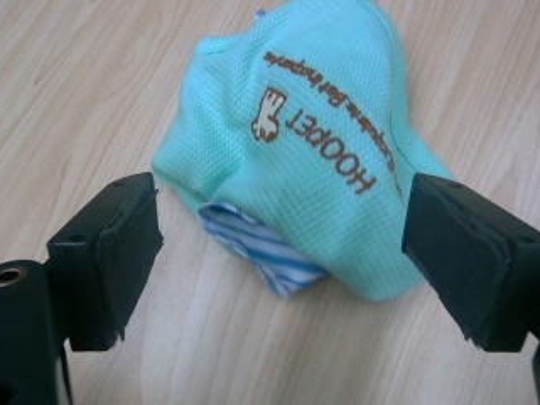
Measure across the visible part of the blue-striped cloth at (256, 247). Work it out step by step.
Real size ~ 5.7 cm
Edge pixels: (203, 207), (306, 286)
Apparent size = sqrt((306 - 203)**2 + (286 - 207)**2) = 130 px
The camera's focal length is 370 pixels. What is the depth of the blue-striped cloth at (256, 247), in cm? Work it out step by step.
Depth = focal length * real size / apparent size = 370 * 5.7 / 130 = 16.2 cm
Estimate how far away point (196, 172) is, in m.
0.169
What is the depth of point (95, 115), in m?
0.230
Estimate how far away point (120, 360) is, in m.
0.180
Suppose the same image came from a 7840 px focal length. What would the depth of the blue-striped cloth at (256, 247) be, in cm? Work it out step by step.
Depth = focal length * real size / apparent size = 7840 * 5.7 / 130 = 343.8 cm
